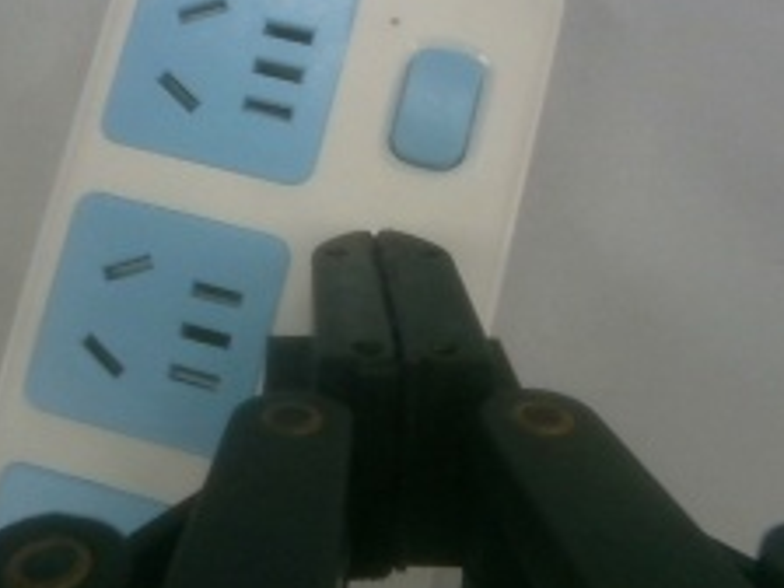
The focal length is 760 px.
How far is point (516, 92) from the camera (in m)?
0.109
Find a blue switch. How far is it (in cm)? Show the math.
Location: (439, 92)
Edges: (423, 164), (452, 49)
Size in pixels = sqrt((452 - 423)^2 + (164 - 49)^2) = 119 px
True size: about 1.8 cm
Distance = focal length * true size / size in pixels = 760 * 1.8 / 119 = 11.5 cm
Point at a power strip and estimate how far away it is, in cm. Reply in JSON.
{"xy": [316, 89], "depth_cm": 11.4}
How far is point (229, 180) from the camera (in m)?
0.114
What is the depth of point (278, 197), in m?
0.113
